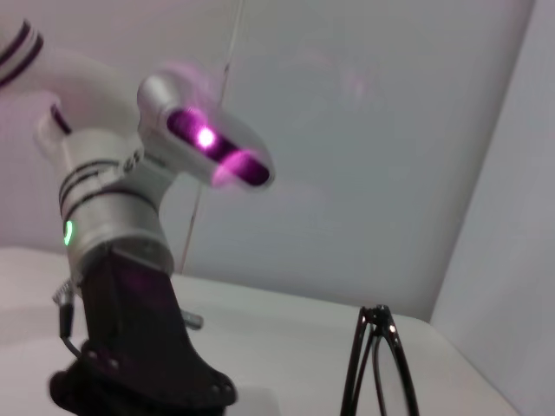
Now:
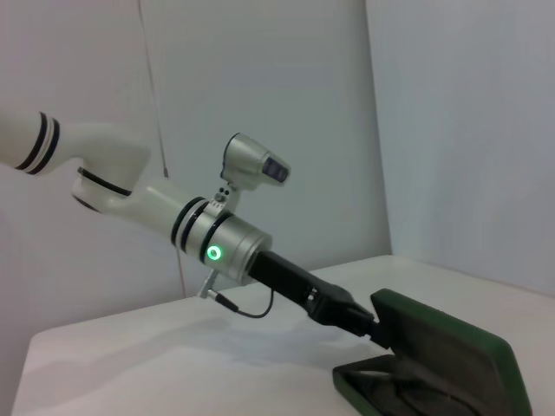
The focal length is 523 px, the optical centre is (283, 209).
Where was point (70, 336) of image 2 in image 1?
[27, 277]
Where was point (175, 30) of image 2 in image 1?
out of view
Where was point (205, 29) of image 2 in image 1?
out of view
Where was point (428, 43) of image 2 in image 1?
out of view
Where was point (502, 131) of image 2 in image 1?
out of view
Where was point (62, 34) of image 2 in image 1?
out of view
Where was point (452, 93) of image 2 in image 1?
out of view
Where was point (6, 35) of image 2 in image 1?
out of view
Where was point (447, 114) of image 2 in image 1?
out of view
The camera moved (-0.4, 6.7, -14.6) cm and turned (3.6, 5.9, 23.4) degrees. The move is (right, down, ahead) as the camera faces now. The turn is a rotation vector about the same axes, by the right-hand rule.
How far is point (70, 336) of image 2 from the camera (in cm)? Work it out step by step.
Same point in image 1: (27, 277)
Lens distortion: small
With the camera's turn undone = (27, 277) rotated by (-3.6, -5.9, -23.4) degrees = (13, 429)
Shift in y = 429 − 336 = 93 px
Pixels from centre = 429 − 209 = 220 px
Depth = (focal length × move down − pixels from centre × move ahead) ÷ shift = (523 × 6.7 − 220 × (-14.6)) ÷ 93 = (3504.1 − (-3212)) ÷ 93 = 6716.1 ÷ 93 = 72.2 cm
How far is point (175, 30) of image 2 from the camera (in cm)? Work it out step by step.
Same point in image 1: out of view, so can't triangulate
Estimated depth ≈ 80.3 cm
